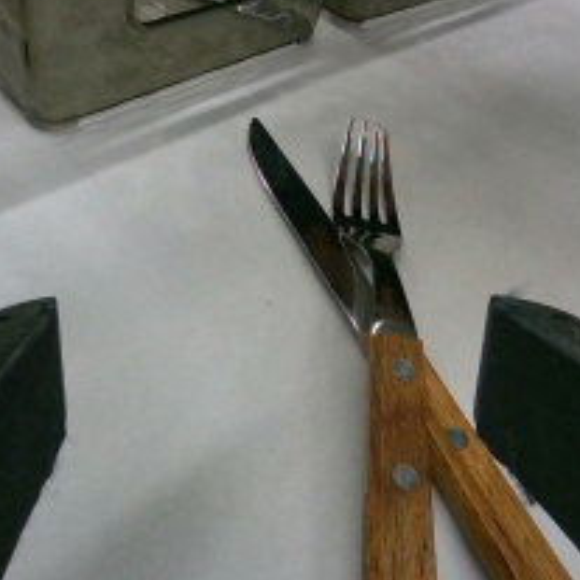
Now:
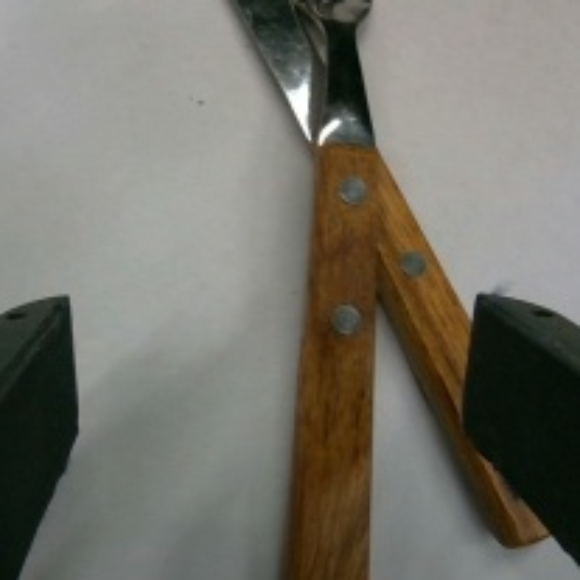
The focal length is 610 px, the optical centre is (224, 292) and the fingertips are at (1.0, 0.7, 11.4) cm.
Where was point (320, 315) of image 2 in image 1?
[382, 471]
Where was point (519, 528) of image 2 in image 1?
out of view
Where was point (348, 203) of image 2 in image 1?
[400, 379]
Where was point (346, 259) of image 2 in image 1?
[401, 424]
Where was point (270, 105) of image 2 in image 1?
[326, 308]
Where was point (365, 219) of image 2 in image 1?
[415, 393]
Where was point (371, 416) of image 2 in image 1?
[434, 568]
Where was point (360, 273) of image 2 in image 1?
[414, 438]
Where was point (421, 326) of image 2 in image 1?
[471, 492]
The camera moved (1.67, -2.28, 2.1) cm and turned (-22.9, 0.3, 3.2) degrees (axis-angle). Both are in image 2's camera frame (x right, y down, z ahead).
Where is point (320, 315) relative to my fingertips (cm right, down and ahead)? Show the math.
Match in image 1: (382, 471)
Lens distortion: small
Corrected for the turn = (382, 471) rotated by (22.9, -0.3, -3.2) degrees = (376, 213)
Disparity in y = 213 - 315 = -102 px
Pixels from centre = 213 - 292 = -79 px
Depth = (focal length * move down - pixels from centre * move ahead) / disparity = (610 * (-2.28) - (-79) * 2.1) / (-102) = (-1390.8 - (-165.9)) / (-102) = -1224.9 / (-102) = 12.0 cm
Right of the camera = (x - centre x) * depth / focal length = (320 - 224) * 12.0 / 610 = 1.9 cm
Down from the camera = (y - centre y) * depth / focal length = (315 - 292) * 12.0 / 610 = 0.5 cm
From the fingertips = (right, down, depth) - fingertips = (1.9, 0.5, 12.0) - (1.0, 0.7, 11.4) = (0.9, -0.2, 0.6) cm
Would closing now pinch that exact spot? maybe
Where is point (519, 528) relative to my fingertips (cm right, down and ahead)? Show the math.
Match in image 1: out of view, so can't triangulate
Depth: about 12.1 cm
Right of the camera = (x - centre x) * depth / focal length = (519 - 224) * 12.1 / 610 = 5.9 cm
Down from the camera = (y - centre y) * depth / focal length = (528 - 292) * 12.1 / 610 = 4.7 cm
From the fingertips = (right, down, depth) - fingertips = (5.9, 4.7, 12.1) - (1.0, 0.7, 11.4) = (4.9, 4.0, 0.7) cm
Would closing now pinch that exact spot? no
